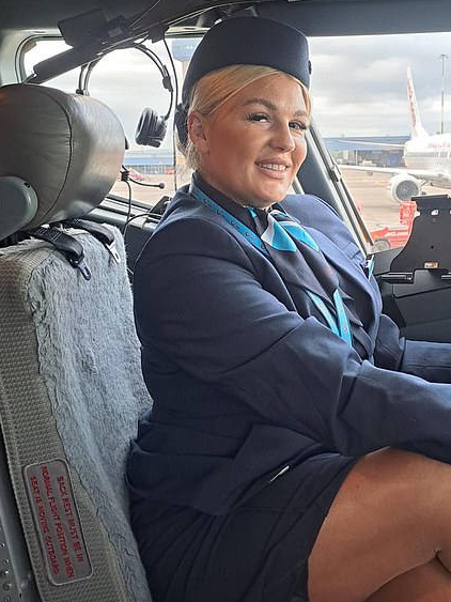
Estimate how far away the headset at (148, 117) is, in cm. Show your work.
Edges: (140, 42), (140, 146)
True span ≈ 31.3 cm
Apparent span = 146 - 42 = 104 px
Focal length ≈ 670 px
Distance = focal length × true span / apparent span = 670 × 31.3 / 104 = 201.6 cm
